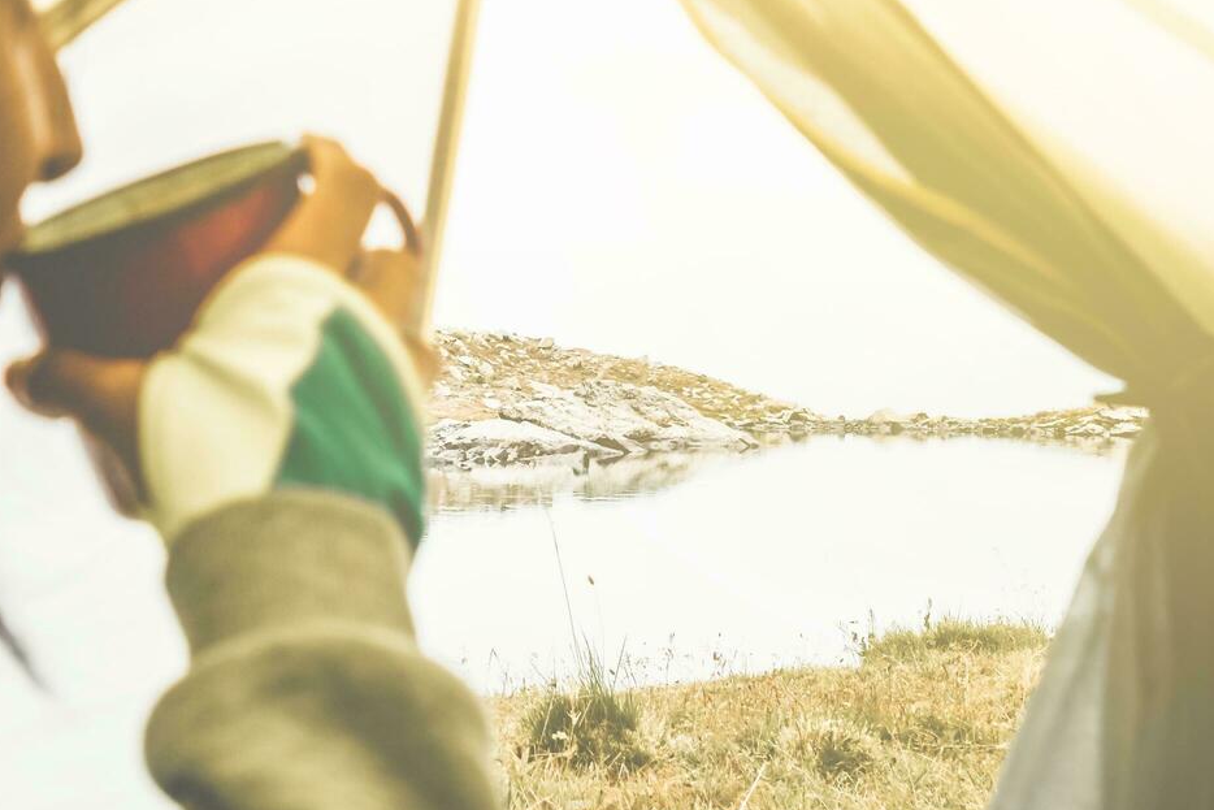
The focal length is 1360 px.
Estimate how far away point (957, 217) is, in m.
0.70
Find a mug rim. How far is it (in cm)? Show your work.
Location: (154, 199)
Endpoints: (17, 248), (295, 150)
Span in the image = √((295 − 17)² + (248 − 150)²) = 295 px
Real span ≈ 10.3 cm
Depth = focal length × real span / span in the image = 1360 × 10.3 / 295 = 47.5 cm
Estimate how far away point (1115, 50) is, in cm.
60.6
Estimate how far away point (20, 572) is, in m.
0.66
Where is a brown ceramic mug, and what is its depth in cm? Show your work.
Location: (156, 258)
Endpoints: (50, 342), (302, 151)
Span in the image = √((302 − 50)² + (342 − 151)²) = 316 px
Real span ≈ 11.0 cm
Depth = focal length × real span / span in the image = 1360 × 11.0 / 316 = 47.3 cm
